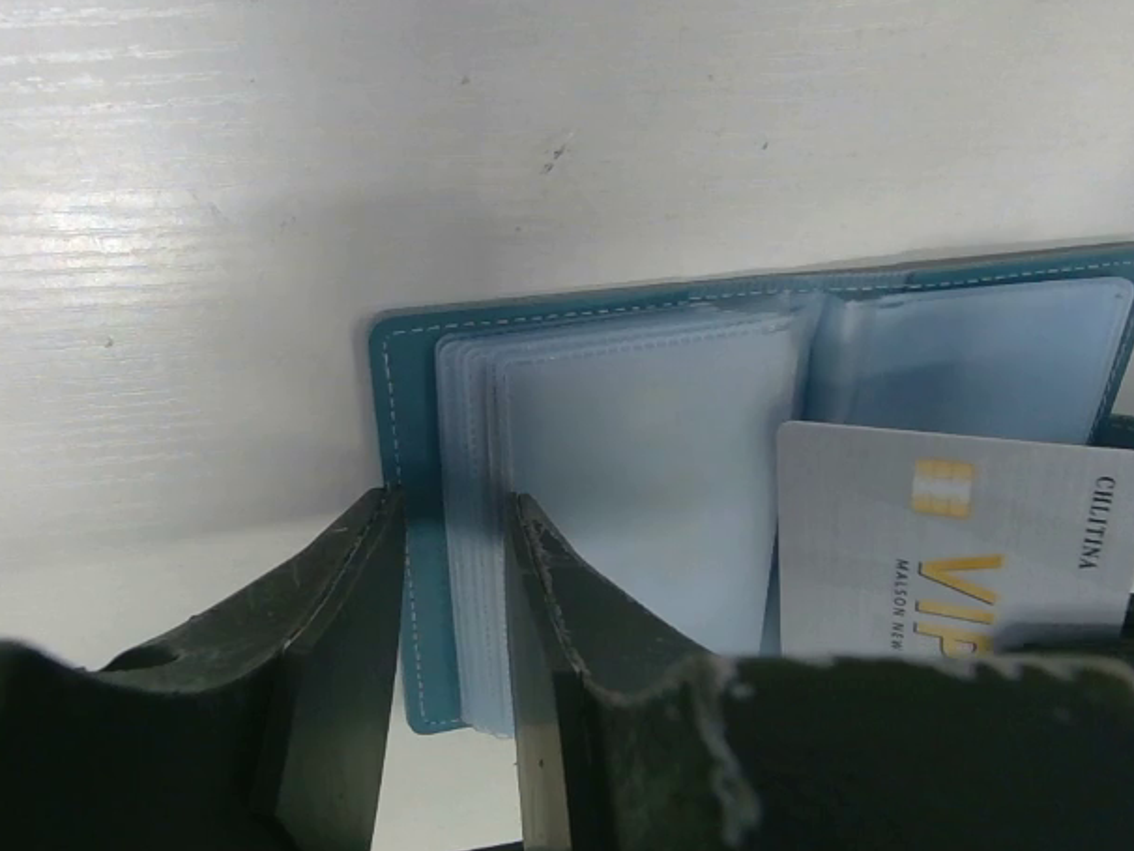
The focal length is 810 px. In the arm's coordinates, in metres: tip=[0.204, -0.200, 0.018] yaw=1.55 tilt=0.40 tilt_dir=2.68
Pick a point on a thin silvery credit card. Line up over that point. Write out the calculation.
Thin silvery credit card: pixel (957, 535)
Where the gripper would land: (452, 490)
Offset right in the picture ≈ 0.084 m
Offset up in the picture ≈ 0.001 m
Picture right, in the arm's axes = (cos(yaw), sin(yaw)) = (cos(1.55), sin(1.55)) = (0.021, 1.000)
Picture up, in the arm's axes = (-sin(yaw), cos(yaw)) = (-1.000, 0.021)
Move = offset right × picture right + offset up × picture up = 0.084 × (0.021, 1.000) + 0.001 × (-1.000, 0.021) = (0.001, 0.084) m
Goal = tip + move = (0.204, -0.200) + (0.001, 0.084) = (0.205, -0.116) m
Length of the move = √(0.001² + 0.084²) = 0.084 m
Lined up to begin with (within 0.02 m)? 0.084 ≥ 0.02, so no
